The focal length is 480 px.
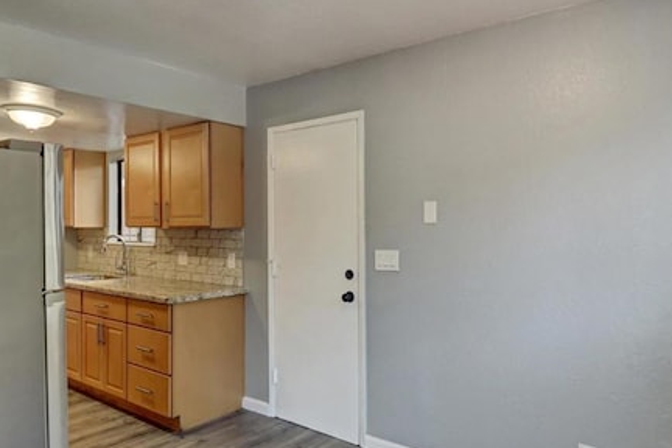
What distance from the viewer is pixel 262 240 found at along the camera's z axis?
3.54m

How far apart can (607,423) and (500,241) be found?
96cm

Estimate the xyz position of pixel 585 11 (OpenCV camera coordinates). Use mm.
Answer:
(1128, -953, 2100)

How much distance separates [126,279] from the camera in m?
4.44

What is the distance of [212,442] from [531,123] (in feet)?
8.80

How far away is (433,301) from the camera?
258 cm

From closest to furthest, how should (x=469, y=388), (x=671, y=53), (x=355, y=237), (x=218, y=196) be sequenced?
(x=671, y=53)
(x=469, y=388)
(x=355, y=237)
(x=218, y=196)

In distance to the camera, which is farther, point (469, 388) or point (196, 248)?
point (196, 248)

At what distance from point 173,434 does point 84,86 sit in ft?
7.27

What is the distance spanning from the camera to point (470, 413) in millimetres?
2408

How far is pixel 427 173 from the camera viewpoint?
2.62 metres

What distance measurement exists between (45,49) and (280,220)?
1587 millimetres

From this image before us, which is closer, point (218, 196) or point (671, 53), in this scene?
point (671, 53)

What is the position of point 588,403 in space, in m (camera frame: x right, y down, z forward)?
(1.16, 0.82, 2.03)

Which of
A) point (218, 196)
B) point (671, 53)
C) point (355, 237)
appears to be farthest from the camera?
point (218, 196)

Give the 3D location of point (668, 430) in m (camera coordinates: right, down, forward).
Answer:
(1.39, 0.87, 1.83)

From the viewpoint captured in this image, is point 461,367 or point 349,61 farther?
point 349,61

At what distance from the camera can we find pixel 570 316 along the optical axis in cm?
210

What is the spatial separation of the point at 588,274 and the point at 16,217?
2.36m

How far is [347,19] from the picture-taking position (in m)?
2.42

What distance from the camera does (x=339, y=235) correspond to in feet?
9.99

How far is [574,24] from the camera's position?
2129 mm

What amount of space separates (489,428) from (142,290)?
2.57 m
